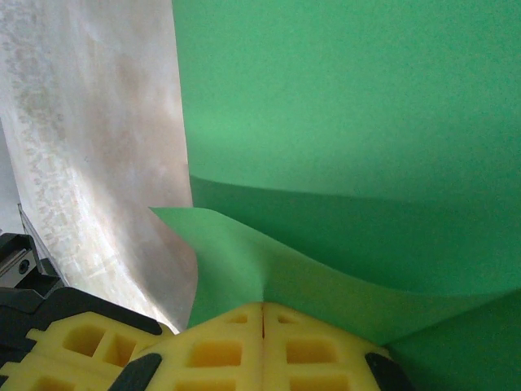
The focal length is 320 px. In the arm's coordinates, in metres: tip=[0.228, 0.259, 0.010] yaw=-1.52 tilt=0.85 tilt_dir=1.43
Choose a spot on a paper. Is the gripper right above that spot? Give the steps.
Paper: at (342, 122)
Where the gripper would land: (268, 316)
Error right in the image ≈ 0.020 m
Error up in the image ≈ 0.057 m
Image right, in the arm's axes = (cos(yaw), sin(yaw)) = (cos(-1.52), sin(-1.52)) = (0.051, -0.999)
Image up, in the arm's axes = (-sin(yaw), cos(yaw)) = (0.999, 0.051)
Move = error right × image right + error up × image up = 0.020 × (0.051, -0.999) + 0.057 × (0.999, 0.051) = (0.058, -0.017) m
Goal = tip + move = (0.228, 0.259) + (0.058, -0.017) = (0.286, 0.242) m
Length of the move = √(0.058² + (-0.017)²) = 0.060 m
Lined up (within 0.02 m)? 0.060 ≥ 0.02, so no
